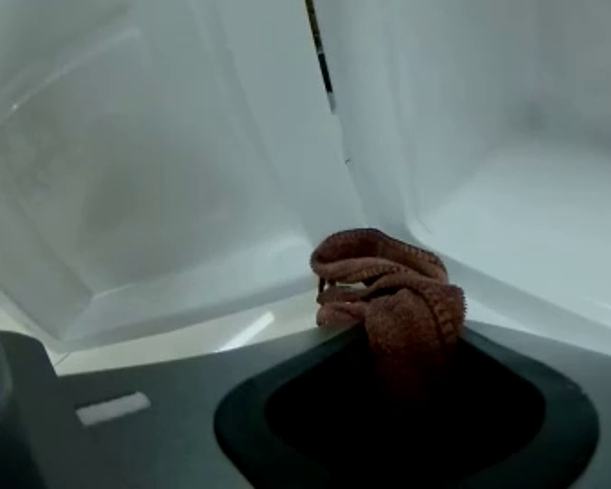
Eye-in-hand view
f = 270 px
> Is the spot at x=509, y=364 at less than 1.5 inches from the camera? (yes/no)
no
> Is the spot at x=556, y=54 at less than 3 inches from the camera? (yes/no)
no
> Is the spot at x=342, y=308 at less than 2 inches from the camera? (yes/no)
no
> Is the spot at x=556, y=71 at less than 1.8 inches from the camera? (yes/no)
no
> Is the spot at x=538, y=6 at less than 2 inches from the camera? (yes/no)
no
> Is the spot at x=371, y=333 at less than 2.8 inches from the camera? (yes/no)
no
